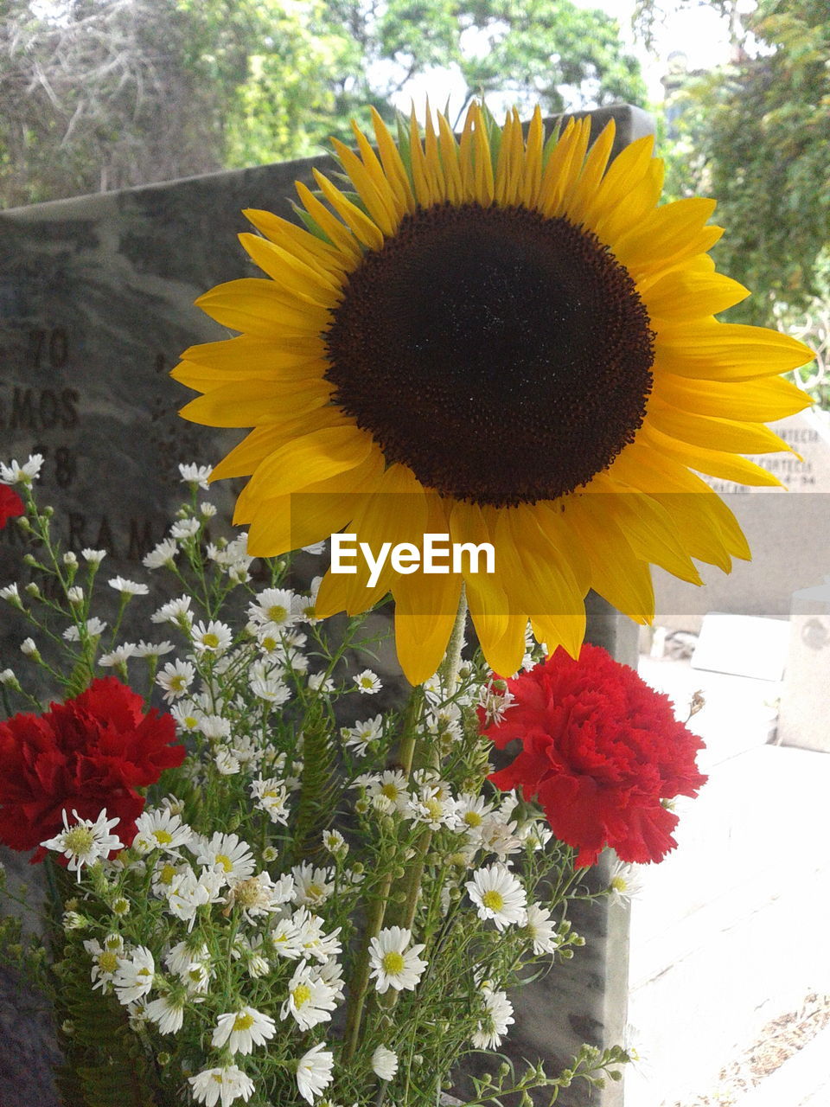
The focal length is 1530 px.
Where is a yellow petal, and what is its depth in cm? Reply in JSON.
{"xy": [727, 351], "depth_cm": 41.2}
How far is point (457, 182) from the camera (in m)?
0.42
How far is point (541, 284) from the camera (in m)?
0.41
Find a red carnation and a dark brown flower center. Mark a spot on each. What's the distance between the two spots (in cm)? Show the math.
Red carnation: at (599, 754), depth ≈ 46.0 cm
Dark brown flower center: at (493, 352), depth ≈ 40.4 cm
Difference in the image plane ≈ 11.9 cm
Depth difference = 46.0 - 40.4 = 5.6 cm
Total distance = sqrt(difference in the image plane^2 + depth difference^2) = sqrt(11.9^2 + 5.6^2) = 13.2 cm
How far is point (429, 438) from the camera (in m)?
0.41
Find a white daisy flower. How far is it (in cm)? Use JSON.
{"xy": [84, 841], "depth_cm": 43.8}
